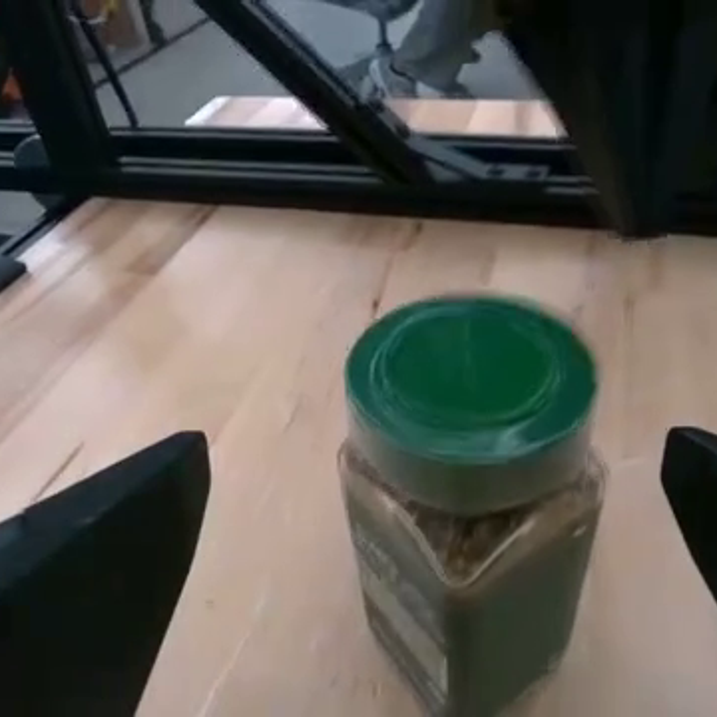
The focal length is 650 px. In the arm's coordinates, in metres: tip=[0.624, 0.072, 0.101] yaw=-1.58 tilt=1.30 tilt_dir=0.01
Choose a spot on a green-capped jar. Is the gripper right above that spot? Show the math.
Green-capped jar: pixel (475, 506)
Spot straight below the gripper: (438, 468)
Offset right in the image: about 0.006 m
Offset up in the image: about -0.004 m
Image right, in the arm's axes = (cos(yaw), sin(yaw)) = (cos(-1.58), sin(-1.58)) = (-0.009, -1.000)
Image up, in the arm's axes = (-sin(yaw), cos(yaw)) = (1.000, -0.009)
Move = offset right * image right + offset up * image up = 0.006 * (-0.009, -1.000) + (-0.004) * (1.000, -0.009) = (-0.004, -0.006) m
Target = tip + move = (0.624, 0.072) + (-0.004, -0.006) = (0.620, 0.066) m
Length of the move = sqrt((-0.004)^2 + (-0.006)^2) = 0.007 m
Lined up (within 0.02 m)? 0.007 < 0.02, so yes
